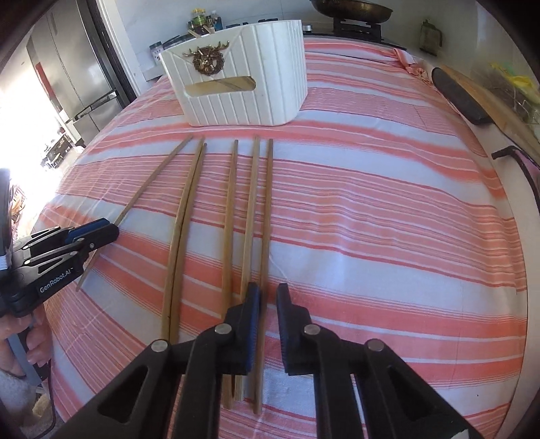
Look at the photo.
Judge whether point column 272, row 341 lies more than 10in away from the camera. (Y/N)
N
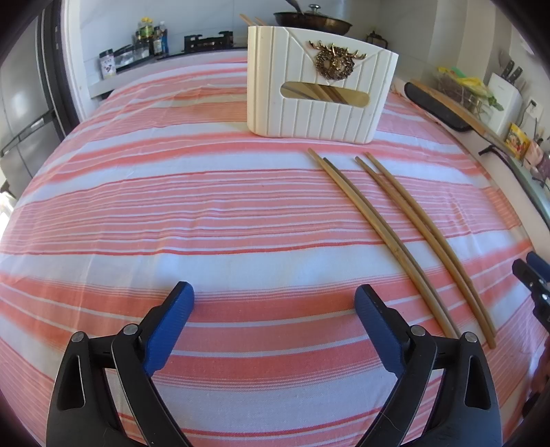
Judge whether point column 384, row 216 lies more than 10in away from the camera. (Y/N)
N
